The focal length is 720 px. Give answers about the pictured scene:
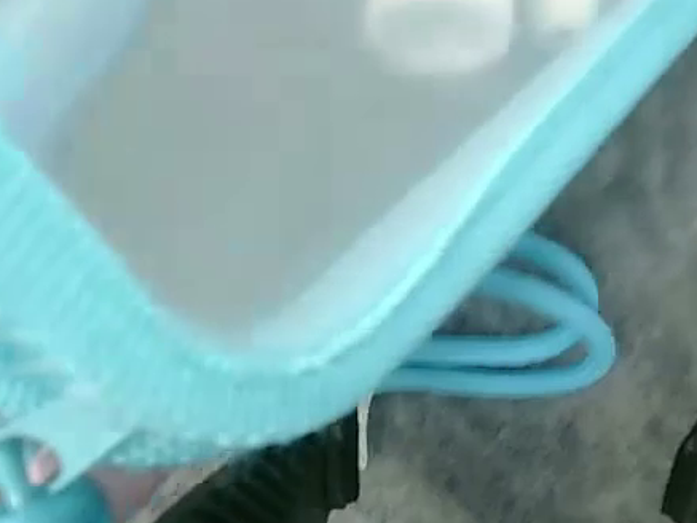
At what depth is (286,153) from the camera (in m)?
0.16

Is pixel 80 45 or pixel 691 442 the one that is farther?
pixel 80 45

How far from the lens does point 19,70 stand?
154 mm

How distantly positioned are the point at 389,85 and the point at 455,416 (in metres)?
0.07

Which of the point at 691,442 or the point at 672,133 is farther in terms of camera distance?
the point at 672,133

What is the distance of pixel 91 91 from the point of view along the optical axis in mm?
153

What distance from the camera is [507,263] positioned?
152 mm

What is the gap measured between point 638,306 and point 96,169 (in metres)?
0.12

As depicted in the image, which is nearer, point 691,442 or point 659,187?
point 691,442

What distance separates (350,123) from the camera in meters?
0.16

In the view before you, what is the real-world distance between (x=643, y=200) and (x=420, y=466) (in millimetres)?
77

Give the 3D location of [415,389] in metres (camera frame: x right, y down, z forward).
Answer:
(0.014, 0.028, 0.154)

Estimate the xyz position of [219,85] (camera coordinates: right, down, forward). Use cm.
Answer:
(-2.7, -3.7, 15.9)

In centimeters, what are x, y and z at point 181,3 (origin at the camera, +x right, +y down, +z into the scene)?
(-3.4, -5.3, 15.8)

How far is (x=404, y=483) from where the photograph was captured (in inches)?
6.04

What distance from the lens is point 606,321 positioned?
155 millimetres

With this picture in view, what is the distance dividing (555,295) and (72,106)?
10.4cm

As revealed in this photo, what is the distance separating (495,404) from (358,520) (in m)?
0.04

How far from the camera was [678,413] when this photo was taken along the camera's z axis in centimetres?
15.4

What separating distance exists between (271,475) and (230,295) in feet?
0.18

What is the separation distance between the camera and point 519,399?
0.506 feet
